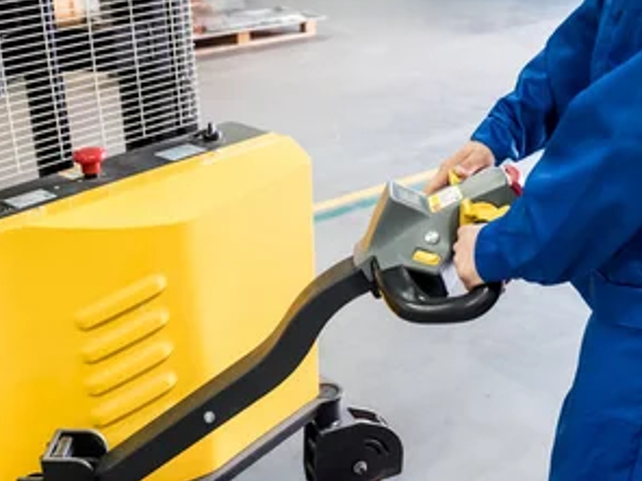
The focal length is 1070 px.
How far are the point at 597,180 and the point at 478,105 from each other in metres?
4.09

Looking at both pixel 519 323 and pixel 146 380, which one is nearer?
pixel 146 380

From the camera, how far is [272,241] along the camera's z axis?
214 centimetres

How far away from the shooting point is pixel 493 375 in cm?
291

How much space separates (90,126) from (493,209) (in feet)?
3.28

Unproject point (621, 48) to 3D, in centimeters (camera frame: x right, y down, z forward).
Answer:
(39, -25, 140)

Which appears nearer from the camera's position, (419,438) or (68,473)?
(68,473)

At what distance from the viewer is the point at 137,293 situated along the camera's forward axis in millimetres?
1959

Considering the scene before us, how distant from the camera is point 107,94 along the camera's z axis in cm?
221

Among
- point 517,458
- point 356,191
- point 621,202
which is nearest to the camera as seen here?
point 621,202

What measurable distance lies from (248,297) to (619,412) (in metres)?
0.88

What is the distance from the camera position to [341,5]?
775 cm

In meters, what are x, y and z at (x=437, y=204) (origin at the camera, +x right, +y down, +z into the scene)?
(0.16, -0.05, 1.48)

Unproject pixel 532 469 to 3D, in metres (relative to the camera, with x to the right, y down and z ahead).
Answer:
(0.50, 0.54, 2.50)

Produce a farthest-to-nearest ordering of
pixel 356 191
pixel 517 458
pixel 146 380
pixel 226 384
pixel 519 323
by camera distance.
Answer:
pixel 356 191
pixel 519 323
pixel 517 458
pixel 146 380
pixel 226 384

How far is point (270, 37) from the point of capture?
22.1ft

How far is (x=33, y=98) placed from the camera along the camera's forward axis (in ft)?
6.76

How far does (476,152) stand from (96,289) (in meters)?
0.72

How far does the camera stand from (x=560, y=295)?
3377 millimetres

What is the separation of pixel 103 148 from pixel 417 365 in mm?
1225

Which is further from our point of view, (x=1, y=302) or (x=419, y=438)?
(x=419, y=438)

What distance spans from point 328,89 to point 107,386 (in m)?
3.81

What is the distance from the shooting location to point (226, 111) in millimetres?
5251
